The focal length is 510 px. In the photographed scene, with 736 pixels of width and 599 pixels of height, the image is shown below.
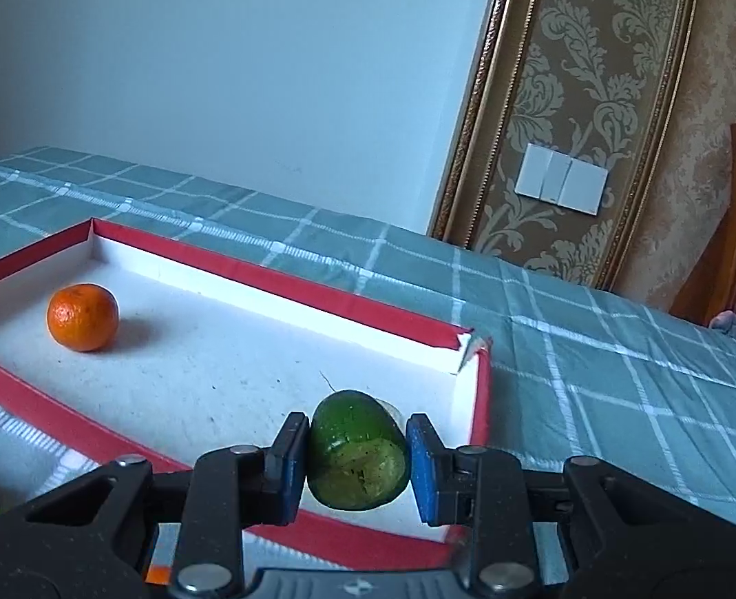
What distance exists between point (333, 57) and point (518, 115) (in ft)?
1.067

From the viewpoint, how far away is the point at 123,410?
24.9cm

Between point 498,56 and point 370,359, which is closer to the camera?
point 370,359

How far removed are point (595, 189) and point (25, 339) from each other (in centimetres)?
89.8

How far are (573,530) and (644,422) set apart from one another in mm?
357

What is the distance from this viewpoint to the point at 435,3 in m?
0.764

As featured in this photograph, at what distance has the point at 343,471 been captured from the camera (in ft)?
0.400

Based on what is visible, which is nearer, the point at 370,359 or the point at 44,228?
the point at 370,359

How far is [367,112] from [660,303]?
0.791 metres

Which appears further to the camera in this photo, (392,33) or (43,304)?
(392,33)

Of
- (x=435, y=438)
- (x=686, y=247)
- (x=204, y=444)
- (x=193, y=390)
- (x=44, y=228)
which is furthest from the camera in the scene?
(x=686, y=247)

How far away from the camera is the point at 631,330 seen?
1.759 feet

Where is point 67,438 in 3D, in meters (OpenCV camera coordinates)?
(-0.142, 0.066, 0.209)

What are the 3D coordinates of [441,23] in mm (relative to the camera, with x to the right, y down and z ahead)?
(127, -468, 780)

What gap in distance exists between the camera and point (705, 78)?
0.846m

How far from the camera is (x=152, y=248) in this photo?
37.7 cm

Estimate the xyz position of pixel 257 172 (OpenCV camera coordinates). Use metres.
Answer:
(-0.196, -0.225, 0.882)

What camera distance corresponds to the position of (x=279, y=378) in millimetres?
312

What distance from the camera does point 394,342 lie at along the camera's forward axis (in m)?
0.361

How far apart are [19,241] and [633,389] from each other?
567 millimetres

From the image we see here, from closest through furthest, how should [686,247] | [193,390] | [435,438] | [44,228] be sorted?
[435,438] → [193,390] → [44,228] → [686,247]

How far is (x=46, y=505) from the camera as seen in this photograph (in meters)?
0.067

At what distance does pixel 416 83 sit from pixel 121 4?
544 mm
